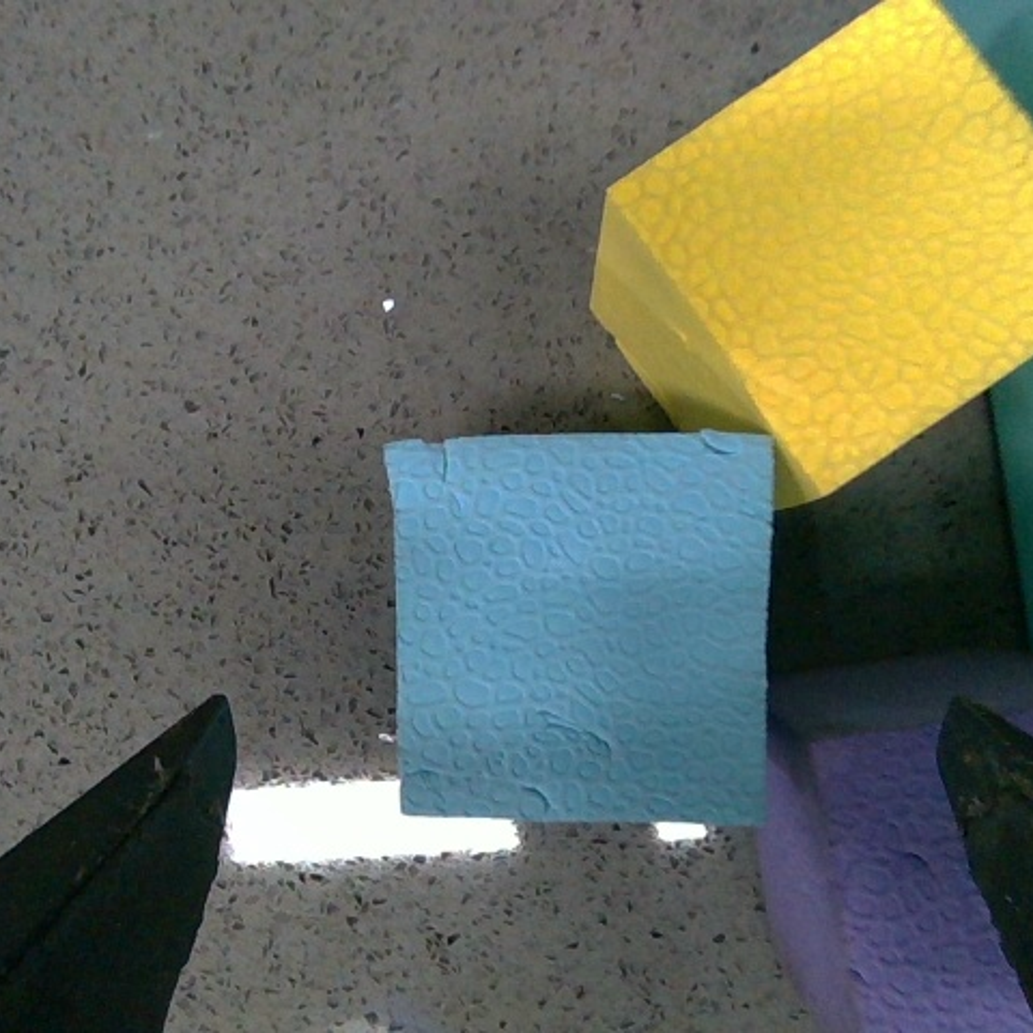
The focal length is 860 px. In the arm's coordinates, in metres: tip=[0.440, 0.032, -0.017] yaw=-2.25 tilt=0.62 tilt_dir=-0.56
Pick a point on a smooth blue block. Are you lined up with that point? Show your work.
Smooth blue block: pixel (582, 571)
Spot straight below the gripper: (567, 695)
Error right in the image ≈ 0.001 m
Error up in the image ≈ 0.019 m
Image right, in the arm's axes = (cos(yaw), sin(yaw)) = (cos(-2.25), sin(-2.25)) = (-0.628, -0.778)
Image up, in the arm's axes = (-sin(yaw), cos(yaw)) = (0.778, -0.628)
Move = error right × image right + error up × image up = 0.001 × (-0.628, -0.778) + 0.019 × (0.778, -0.628) = (0.014, -0.013) m
Target = tip + move = (0.440, 0.032) + (0.014, -0.013) = (0.454, 0.019) m
Length of the move = √(0.014² + (-0.013)²) = 0.019 m
Lined up (within 0.02 m)? 0.019 < 0.02, so yes
